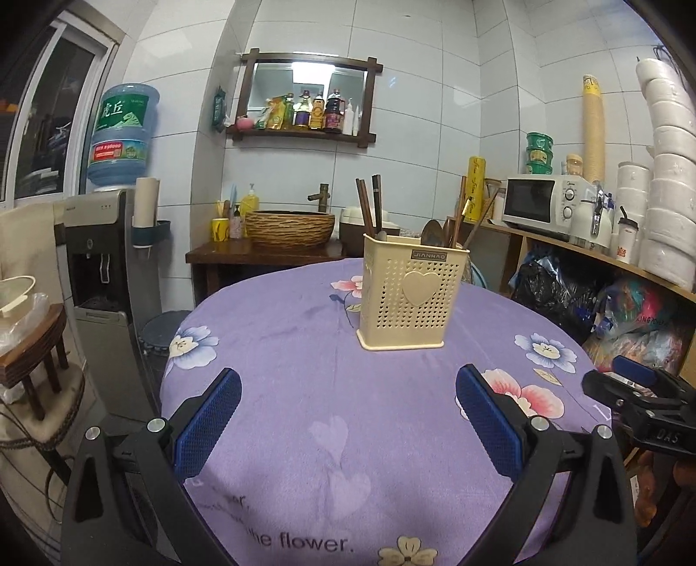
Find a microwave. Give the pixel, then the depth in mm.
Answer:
[544,206], 845 mm

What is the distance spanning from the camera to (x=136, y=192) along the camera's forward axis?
0.613m

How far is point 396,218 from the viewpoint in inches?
56.40

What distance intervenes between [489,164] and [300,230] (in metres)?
1.186

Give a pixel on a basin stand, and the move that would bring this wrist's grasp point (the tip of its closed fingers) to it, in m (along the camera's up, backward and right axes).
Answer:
(272, 252), offset (0.181, -0.818, -0.282)

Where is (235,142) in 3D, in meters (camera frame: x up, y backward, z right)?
(0.781, -1.142, -0.588)

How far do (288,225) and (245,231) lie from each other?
0.370 metres

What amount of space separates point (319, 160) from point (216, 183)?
1.772 feet

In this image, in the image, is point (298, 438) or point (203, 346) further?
point (203, 346)

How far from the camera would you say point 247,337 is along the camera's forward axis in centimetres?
36.4

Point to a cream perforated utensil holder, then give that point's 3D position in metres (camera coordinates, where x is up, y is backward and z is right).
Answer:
[411, 291], at (0.001, -0.349, 0.083)

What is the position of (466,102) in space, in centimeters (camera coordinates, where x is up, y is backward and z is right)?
(119.5, -124.7, 74.3)

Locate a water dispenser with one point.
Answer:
(100, 269)

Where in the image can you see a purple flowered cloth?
(283, 348)

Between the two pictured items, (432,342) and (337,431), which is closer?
(337,431)

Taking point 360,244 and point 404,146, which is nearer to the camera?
point 360,244

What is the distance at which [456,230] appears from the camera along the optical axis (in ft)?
1.232

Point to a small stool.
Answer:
(31, 348)

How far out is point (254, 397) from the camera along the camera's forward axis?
0.252 metres

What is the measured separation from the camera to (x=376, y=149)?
50.66 inches

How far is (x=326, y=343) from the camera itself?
1.231 ft

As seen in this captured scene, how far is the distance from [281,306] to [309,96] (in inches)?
46.27

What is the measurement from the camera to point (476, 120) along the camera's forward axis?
4.251ft
